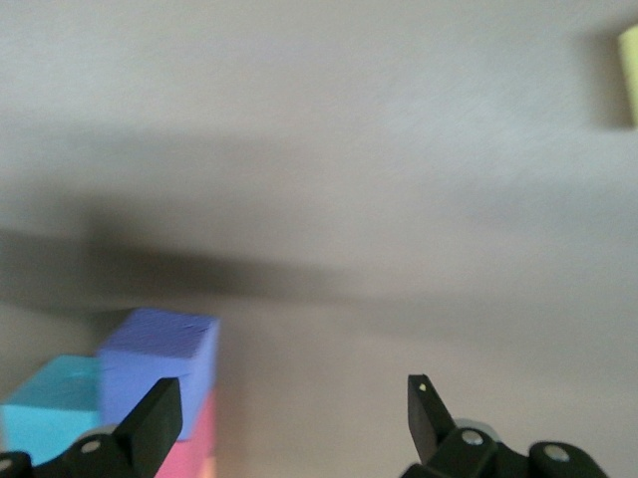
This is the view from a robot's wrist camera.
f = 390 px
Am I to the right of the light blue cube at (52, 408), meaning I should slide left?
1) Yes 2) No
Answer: 1) Yes
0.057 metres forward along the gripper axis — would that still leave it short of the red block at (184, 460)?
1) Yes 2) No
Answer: 1) Yes
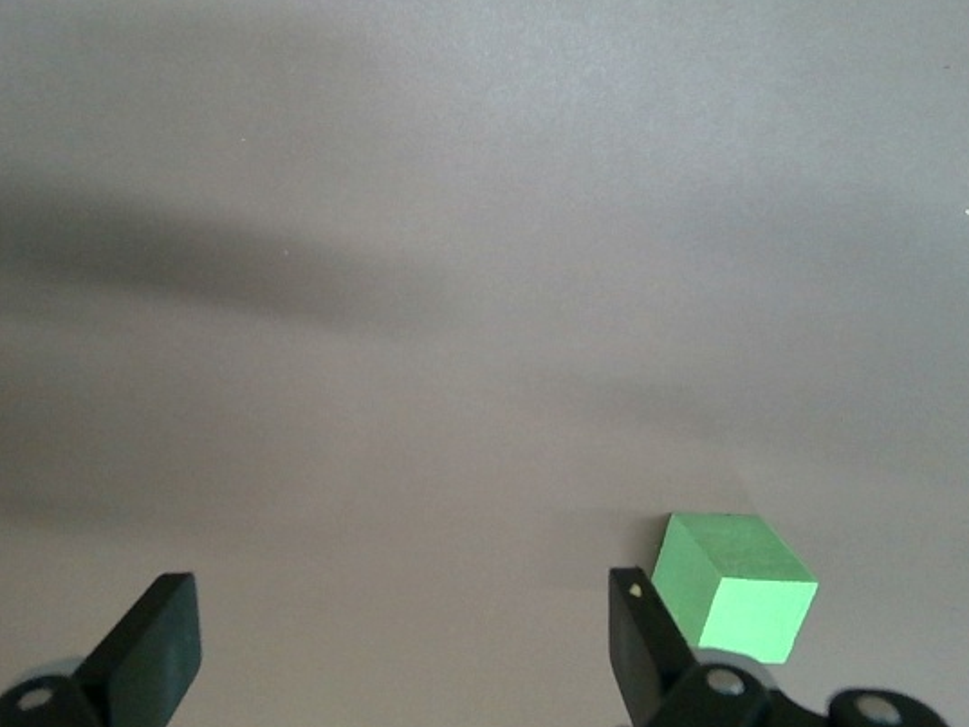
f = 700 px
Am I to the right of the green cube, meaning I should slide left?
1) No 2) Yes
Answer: 1) No
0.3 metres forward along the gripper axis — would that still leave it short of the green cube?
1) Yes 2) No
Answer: 2) No
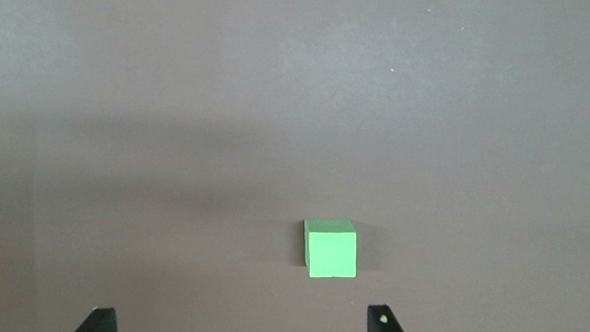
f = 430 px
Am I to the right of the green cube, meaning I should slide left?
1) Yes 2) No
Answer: 2) No
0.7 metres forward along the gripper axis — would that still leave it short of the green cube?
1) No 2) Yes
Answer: 1) No
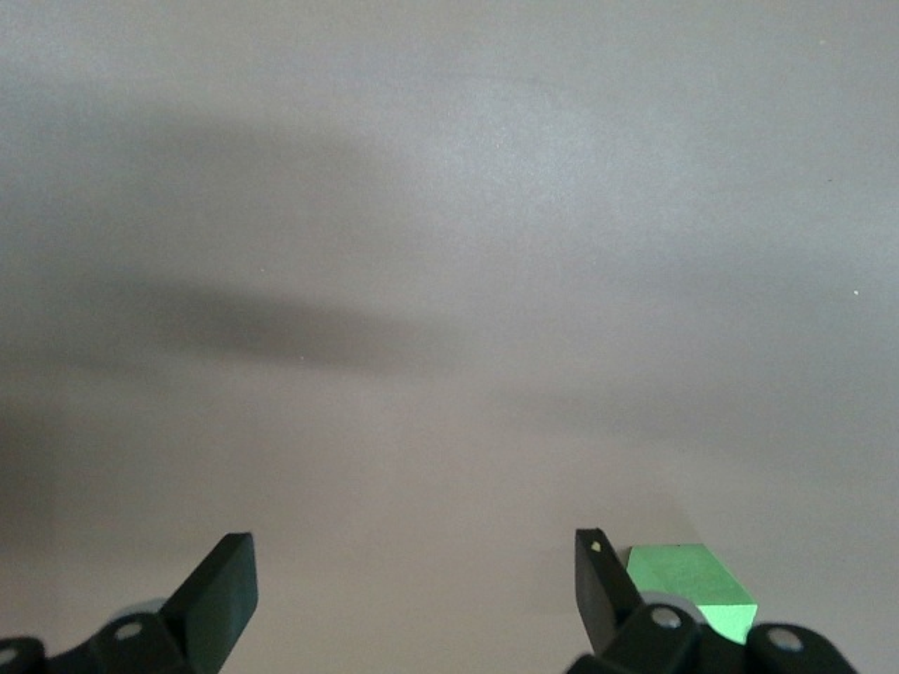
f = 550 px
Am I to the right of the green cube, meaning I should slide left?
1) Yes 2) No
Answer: 2) No
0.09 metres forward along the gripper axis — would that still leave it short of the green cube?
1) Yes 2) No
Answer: 1) Yes
